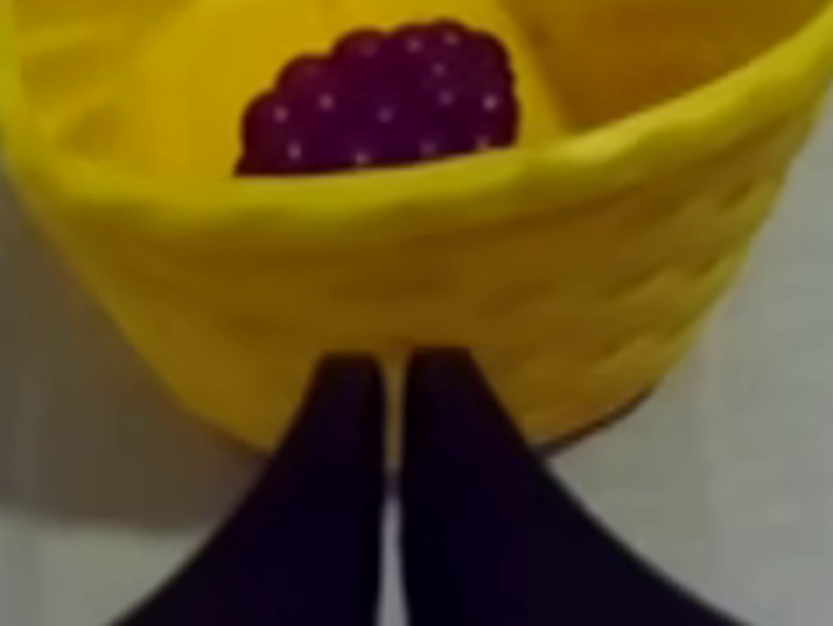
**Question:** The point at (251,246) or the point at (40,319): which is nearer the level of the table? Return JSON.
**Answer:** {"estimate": "point at (40,319)"}

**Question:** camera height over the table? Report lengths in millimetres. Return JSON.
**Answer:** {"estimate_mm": 284}

